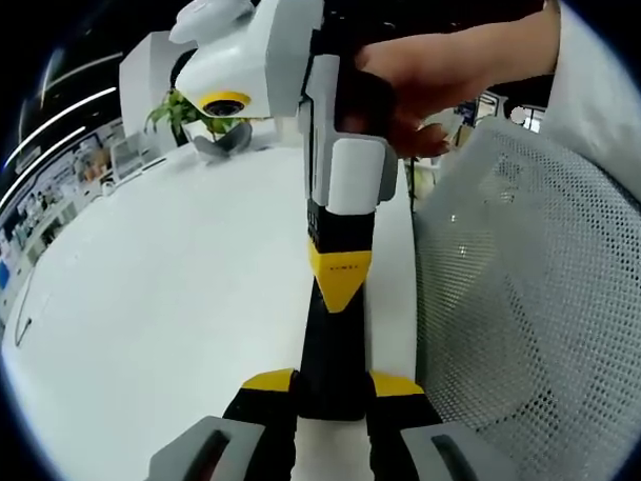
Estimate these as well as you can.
For my depth test, please say which of the spot at pixel (495, 283) and the spot at pixel (413, 216) is the farther object.
Answer: the spot at pixel (413, 216)
Which of the spot at pixel (273, 264) or the spot at pixel (398, 197) is the shorter distance from the camera?
Answer: The spot at pixel (273, 264) is closest.
In this picture, how far from the camera is the spot at pixel (344, 287) (cm)?
Answer: The depth is 11.4 cm.
Which is the more faraway one, the spot at pixel (447, 179) or the spot at pixel (274, 195)?
Answer: The spot at pixel (274, 195), I'd say.
What is the Euclidean distance between the spot at pixel (344, 287) and the spot at pixel (495, 283) (cm)?
Answer: Around 10.7 cm.
